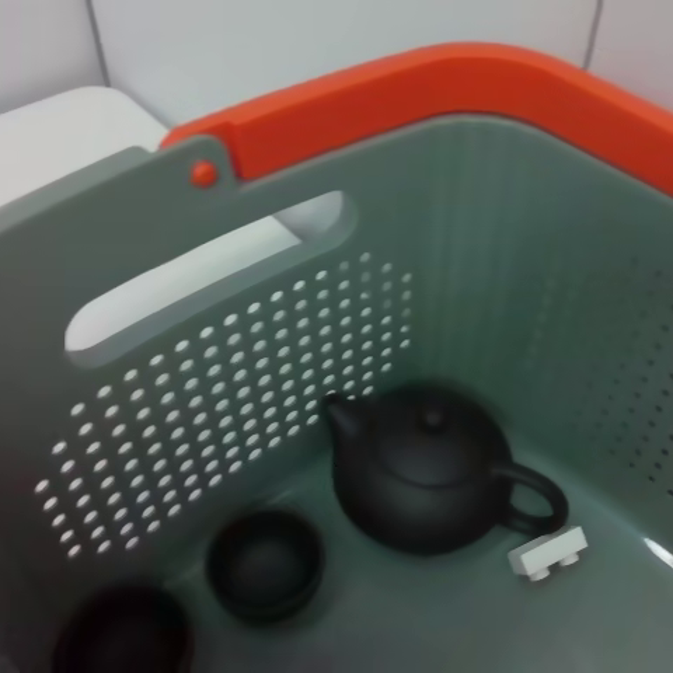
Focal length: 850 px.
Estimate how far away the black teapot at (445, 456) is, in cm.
37.5
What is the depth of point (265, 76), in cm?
48.3
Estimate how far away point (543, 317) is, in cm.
36.8
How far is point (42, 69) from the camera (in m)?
0.576
